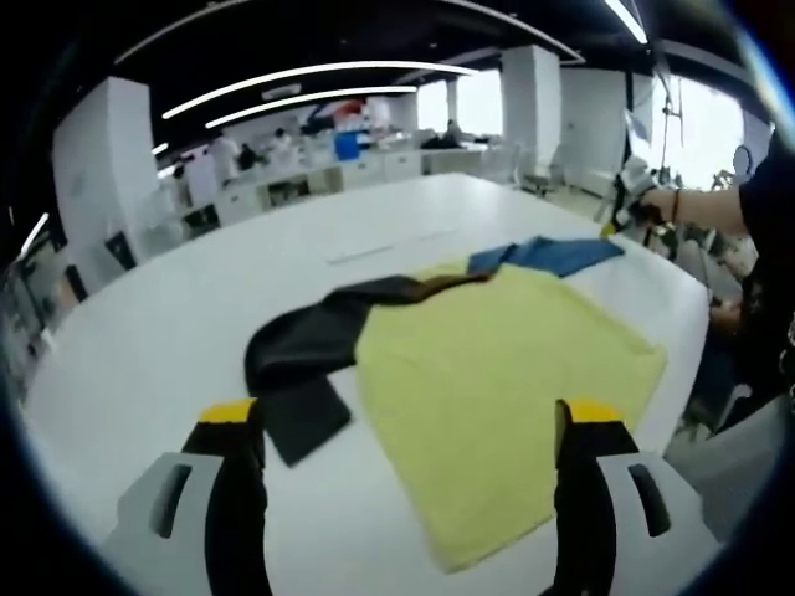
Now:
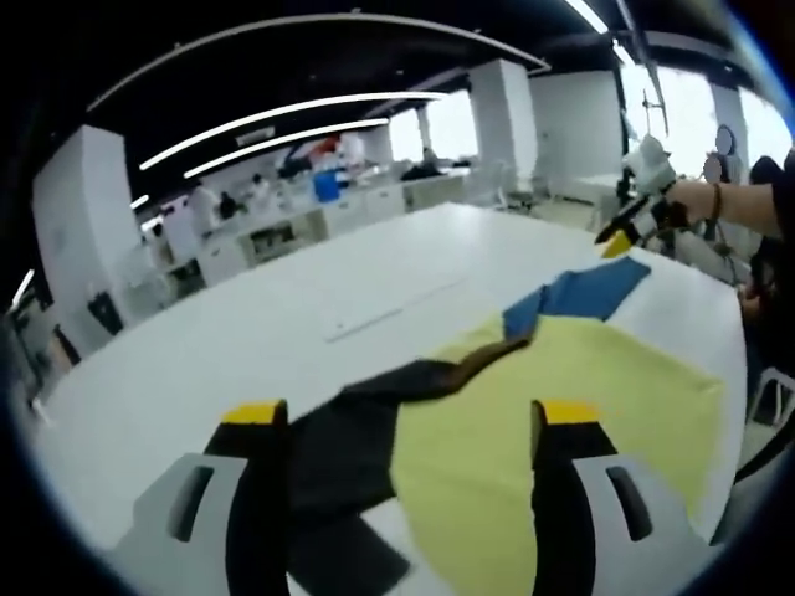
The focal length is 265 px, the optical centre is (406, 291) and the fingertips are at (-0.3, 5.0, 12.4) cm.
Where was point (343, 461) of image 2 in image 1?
[323, 337]
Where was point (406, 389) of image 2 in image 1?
[381, 292]
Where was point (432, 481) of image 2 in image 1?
[385, 357]
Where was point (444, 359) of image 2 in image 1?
[414, 277]
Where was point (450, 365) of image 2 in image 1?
[417, 283]
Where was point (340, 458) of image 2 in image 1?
[322, 336]
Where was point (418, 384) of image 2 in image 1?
[391, 291]
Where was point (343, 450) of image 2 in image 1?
[325, 330]
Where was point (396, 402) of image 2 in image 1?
[372, 303]
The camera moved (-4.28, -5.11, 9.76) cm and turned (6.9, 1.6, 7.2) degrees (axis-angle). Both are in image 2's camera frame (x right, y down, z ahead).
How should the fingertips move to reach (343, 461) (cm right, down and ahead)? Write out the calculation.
In image 1: (323, 337)
Lens distortion: too large to triangulate
Estimated depth ≈ 20.8 cm
Right of the camera ≈ -6.0 cm
Down from the camera ≈ 16.0 cm
Offset = (right, down, depth) - fingertips = (-6.0, 16.0, 20.8) - (-0.3, 5.0, 12.4) = (-5.7, 11.0, 8.4) cm
If I closed now, would that point be between the fingertips? no
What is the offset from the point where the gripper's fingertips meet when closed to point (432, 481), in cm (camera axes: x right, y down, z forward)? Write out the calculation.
In image 1: (385, 357)
Lens distortion: too large to triangulate
Estimated depth ≈ 18.5 cm
Right of the camera ≈ 2.2 cm
Down from the camera ≈ 16.4 cm
Offset = (right, down, depth) - fingertips = (2.2, 16.4, 18.5) - (-0.3, 5.0, 12.4) = (2.5, 11.4, 6.1) cm
If I closed now, would that point be between the fingertips? no
